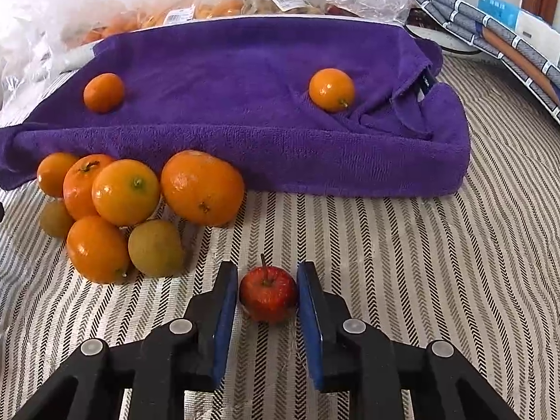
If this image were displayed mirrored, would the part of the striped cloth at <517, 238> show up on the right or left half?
Left.

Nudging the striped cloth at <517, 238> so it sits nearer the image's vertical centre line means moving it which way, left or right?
Left.

